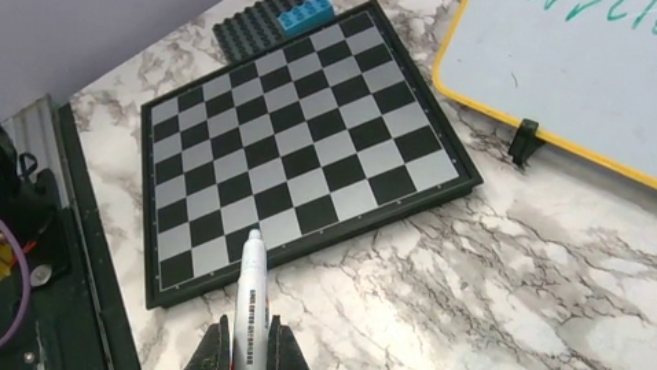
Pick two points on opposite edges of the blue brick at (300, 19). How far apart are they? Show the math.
Real size ≈ 6.6 cm
Opposite edges: (282, 28), (331, 4)
Apparent size = √((331 - 282)² + (28 - 4)²) = 55 px
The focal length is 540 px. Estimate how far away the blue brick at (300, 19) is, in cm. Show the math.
Distance from the camera = focal length · real size / apparent size = 540 · 6.6 / 55 = 64.8 cm
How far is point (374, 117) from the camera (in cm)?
52.7
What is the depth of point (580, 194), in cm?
42.8
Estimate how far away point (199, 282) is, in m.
0.49
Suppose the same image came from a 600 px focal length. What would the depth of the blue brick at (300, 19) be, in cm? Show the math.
Distance from the camera = focal length · real size / apparent size = 600 · 6.6 / 55 = 72.0 cm
